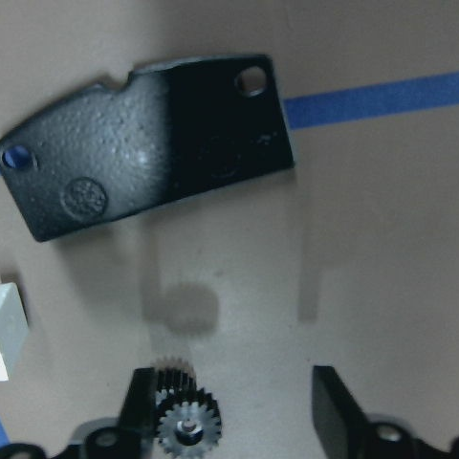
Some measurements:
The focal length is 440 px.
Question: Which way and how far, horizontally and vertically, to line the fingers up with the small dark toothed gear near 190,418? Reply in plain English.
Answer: Move 0.016 m to the left and 0.016 m down.

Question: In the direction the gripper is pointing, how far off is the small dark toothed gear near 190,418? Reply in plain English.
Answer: It's 0.009 m.

